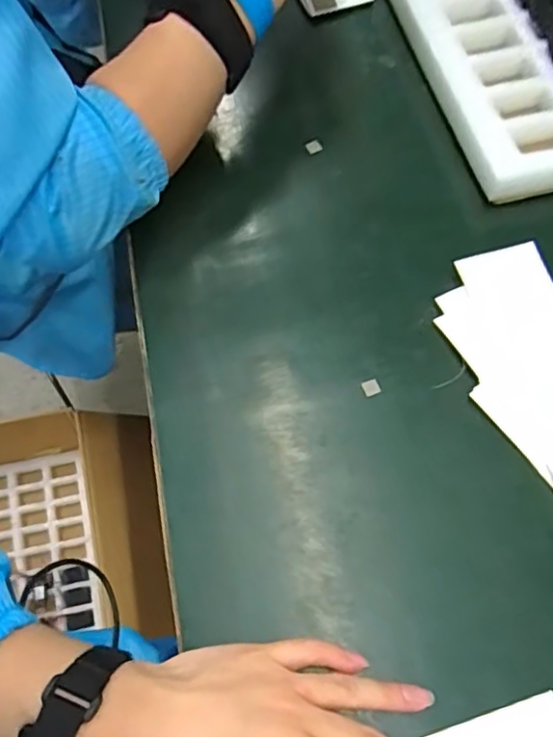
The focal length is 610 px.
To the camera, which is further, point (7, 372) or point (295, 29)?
point (7, 372)

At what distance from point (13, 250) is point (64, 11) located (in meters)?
0.77

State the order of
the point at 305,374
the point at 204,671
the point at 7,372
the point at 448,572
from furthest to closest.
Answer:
the point at 7,372, the point at 305,374, the point at 448,572, the point at 204,671

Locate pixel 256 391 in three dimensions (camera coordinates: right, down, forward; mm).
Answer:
(-14, 19, 398)

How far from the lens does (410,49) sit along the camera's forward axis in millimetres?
548

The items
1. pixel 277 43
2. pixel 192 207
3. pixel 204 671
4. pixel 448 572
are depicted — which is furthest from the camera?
pixel 277 43

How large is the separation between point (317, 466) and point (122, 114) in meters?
0.24

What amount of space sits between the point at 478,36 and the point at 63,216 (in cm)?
36.0

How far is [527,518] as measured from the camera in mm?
367

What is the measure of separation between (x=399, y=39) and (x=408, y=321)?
0.874 ft

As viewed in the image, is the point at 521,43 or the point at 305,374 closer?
the point at 305,374

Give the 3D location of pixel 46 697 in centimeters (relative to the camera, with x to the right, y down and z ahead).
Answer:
(-11.0, 15.8, 26.6)

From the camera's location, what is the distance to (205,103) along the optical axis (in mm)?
438

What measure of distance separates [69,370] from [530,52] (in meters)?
0.57

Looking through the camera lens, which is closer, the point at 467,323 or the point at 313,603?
the point at 313,603

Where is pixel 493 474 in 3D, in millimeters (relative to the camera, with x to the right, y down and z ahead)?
(134, 69, 380)

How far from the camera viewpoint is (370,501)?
37.2 centimetres

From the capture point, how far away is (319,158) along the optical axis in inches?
20.06

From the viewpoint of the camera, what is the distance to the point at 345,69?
0.55 metres

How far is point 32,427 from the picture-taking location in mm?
878

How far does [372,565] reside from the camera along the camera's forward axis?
0.35 meters

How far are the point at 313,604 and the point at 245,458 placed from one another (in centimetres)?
9.7

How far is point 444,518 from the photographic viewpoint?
371mm
